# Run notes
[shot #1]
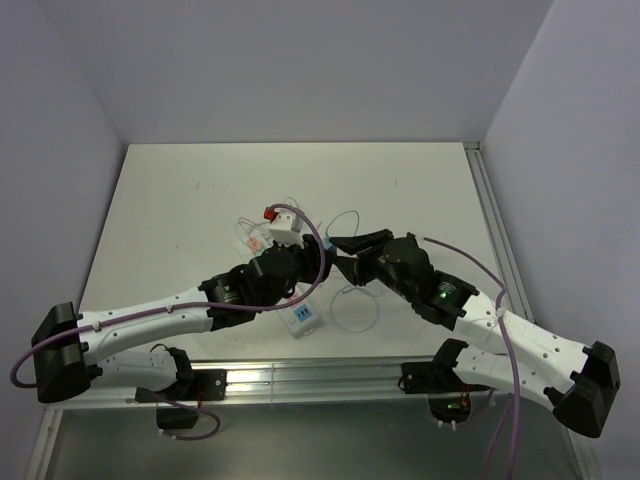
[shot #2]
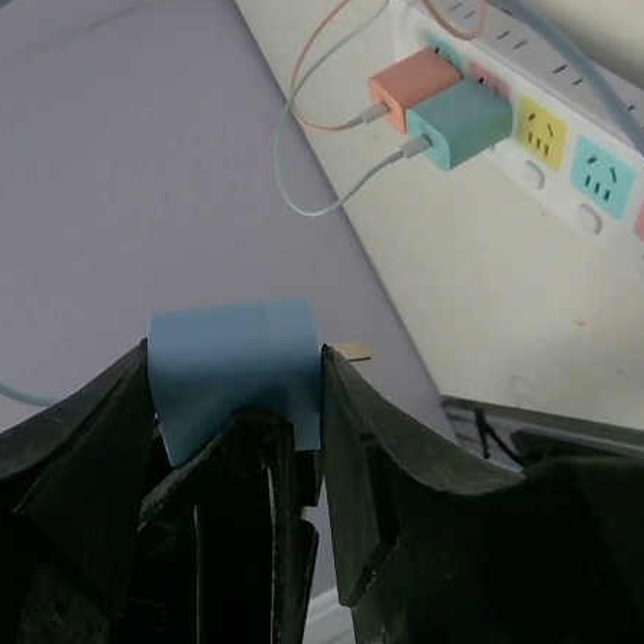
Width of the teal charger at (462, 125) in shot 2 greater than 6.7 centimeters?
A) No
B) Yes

A) No

